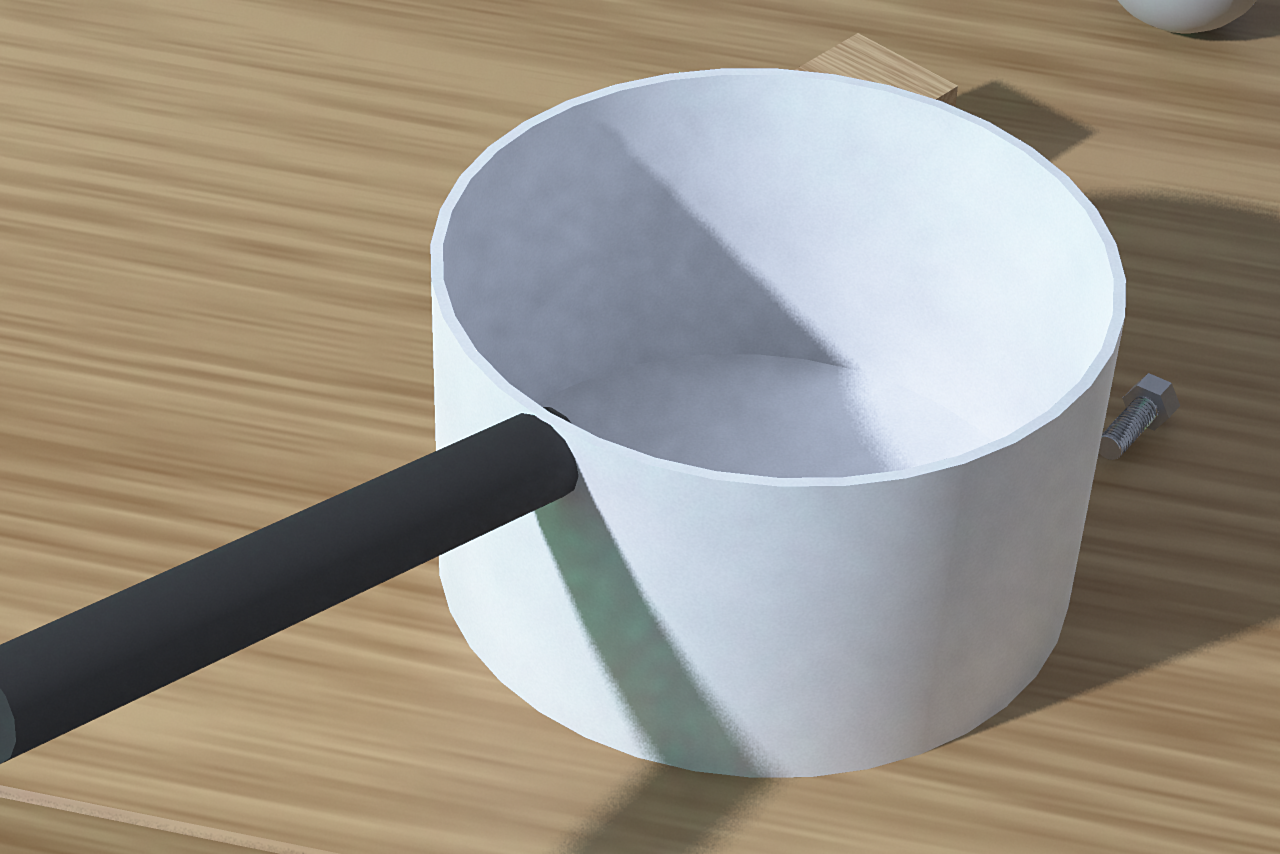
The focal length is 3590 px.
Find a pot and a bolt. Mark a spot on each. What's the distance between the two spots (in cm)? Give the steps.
Pot: at (720, 348), depth ~ 99.4 cm
Bolt: at (1139, 414), depth ~ 97.4 cm
Offset in the image plane ~ 11.5 cm
Depth offset = 99.4 - 97.4 = 2.0 cm
Straight-line distance = sqrt(offset in the image plane**2 + depth offset**2) = sqrt(11.5**2 + 2.0**2) = 11.7 cm
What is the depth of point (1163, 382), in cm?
98.0
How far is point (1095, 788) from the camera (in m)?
0.876
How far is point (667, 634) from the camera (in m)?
0.848
